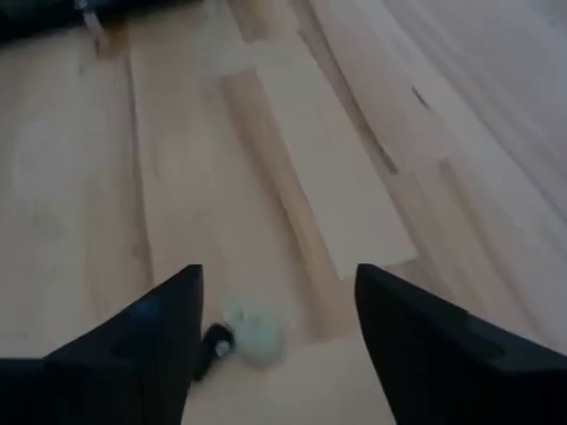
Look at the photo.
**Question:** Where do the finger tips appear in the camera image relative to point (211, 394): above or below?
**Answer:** above

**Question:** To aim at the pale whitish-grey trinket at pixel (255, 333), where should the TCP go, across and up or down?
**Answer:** 0 inches to the left / 2 inches down

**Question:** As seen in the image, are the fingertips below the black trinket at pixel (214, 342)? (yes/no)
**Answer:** no

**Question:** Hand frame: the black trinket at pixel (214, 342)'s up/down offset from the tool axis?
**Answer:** 2 inches down

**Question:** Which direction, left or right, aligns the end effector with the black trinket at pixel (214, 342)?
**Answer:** left

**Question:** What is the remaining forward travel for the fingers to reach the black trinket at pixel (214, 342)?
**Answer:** about 2 inches

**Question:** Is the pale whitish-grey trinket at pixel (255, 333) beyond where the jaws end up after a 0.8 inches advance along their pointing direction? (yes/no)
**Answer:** yes

